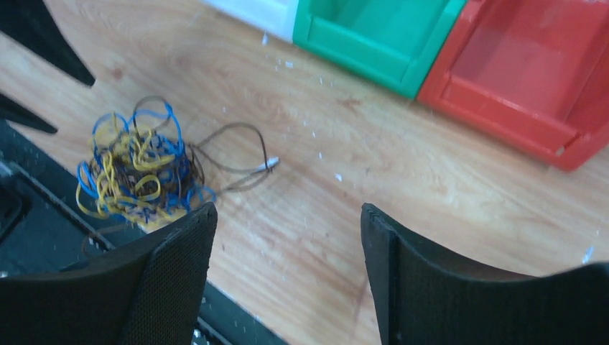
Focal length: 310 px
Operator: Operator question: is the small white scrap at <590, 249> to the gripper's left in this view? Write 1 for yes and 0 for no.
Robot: 0
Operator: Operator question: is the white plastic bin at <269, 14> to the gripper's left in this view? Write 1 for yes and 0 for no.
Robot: 1
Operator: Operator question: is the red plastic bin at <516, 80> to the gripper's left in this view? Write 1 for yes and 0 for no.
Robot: 0
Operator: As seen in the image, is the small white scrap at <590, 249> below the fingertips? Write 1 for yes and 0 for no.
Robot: 1
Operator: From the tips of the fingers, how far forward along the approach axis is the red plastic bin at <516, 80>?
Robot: 14.7 centimetres
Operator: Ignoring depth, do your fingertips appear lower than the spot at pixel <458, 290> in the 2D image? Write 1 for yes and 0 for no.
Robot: 0
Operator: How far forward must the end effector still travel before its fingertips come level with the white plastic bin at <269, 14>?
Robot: 20.8 centimetres
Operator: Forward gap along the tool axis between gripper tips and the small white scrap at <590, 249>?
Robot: 2.1 centimetres
